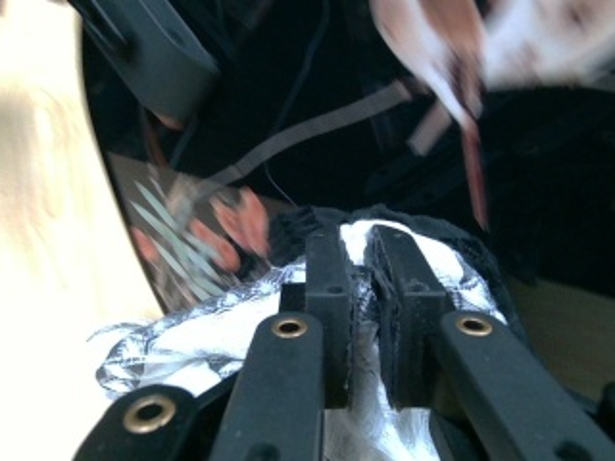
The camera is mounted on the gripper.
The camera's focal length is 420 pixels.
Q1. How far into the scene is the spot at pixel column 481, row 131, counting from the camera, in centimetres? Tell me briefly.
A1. Depth: 8.5cm.

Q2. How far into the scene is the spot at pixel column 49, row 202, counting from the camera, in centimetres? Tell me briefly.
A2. Depth: 23.3cm.

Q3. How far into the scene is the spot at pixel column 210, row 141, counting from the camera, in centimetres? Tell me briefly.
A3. Depth: 12.6cm.

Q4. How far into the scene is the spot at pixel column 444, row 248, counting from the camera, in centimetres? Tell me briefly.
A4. Depth: 8.5cm.

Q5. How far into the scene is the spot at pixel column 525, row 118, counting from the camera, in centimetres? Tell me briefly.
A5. Depth: 8.0cm.

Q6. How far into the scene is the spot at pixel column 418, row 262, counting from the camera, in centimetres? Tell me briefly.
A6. Depth: 8.1cm.

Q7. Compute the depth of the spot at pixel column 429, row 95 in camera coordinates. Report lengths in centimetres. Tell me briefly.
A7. Estimated at 8.7cm.

